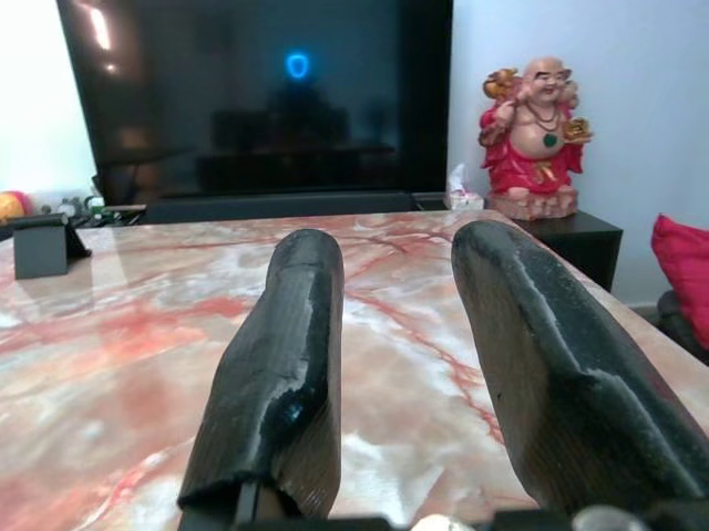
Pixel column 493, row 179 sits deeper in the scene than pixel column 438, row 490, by 112.7 centimeters.
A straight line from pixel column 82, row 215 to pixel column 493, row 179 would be 138.2 centimeters long.
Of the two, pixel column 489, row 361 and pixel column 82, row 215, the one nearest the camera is pixel column 489, row 361.
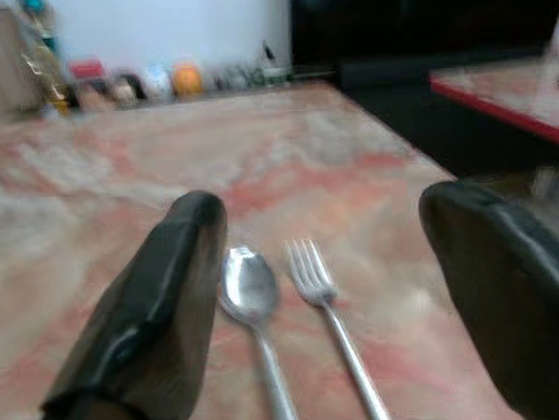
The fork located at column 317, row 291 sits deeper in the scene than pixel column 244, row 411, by 6.3 centimeters.
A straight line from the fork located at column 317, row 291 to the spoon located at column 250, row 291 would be 4.8 centimeters long.
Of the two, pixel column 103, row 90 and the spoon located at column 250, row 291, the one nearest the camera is the spoon located at column 250, row 291.
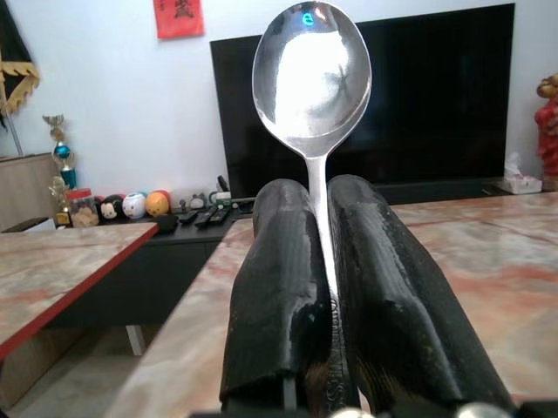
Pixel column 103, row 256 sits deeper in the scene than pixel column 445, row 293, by 63.4 centimeters.
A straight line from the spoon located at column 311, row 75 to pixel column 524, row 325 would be 37.7 centimeters long.
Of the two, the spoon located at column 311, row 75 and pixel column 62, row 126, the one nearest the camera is the spoon located at column 311, row 75.
